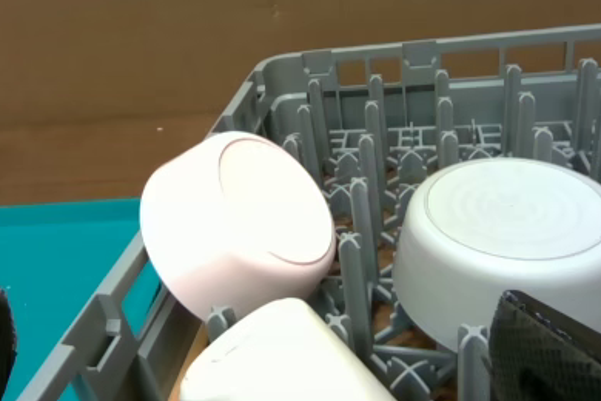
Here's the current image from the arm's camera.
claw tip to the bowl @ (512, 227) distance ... 7 inches
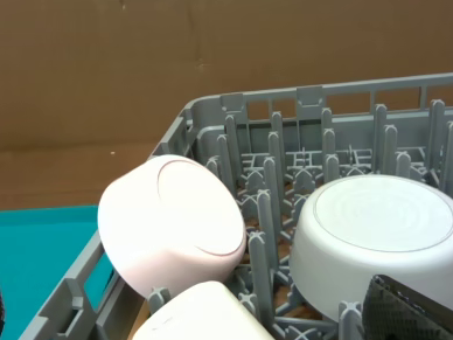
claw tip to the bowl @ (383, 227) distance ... 7 inches
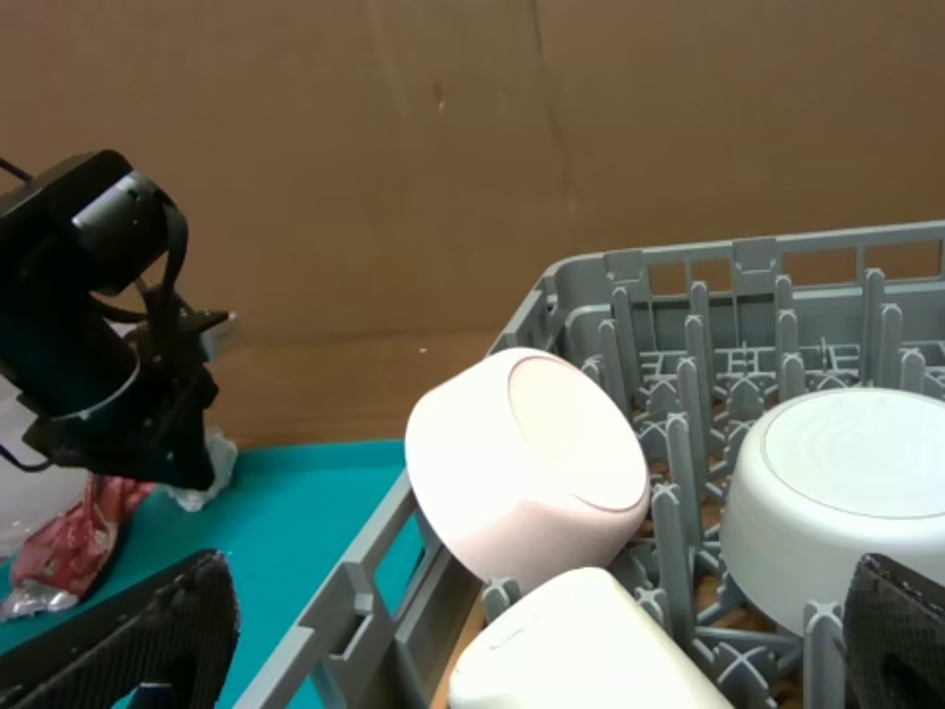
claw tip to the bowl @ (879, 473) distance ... 7 inches
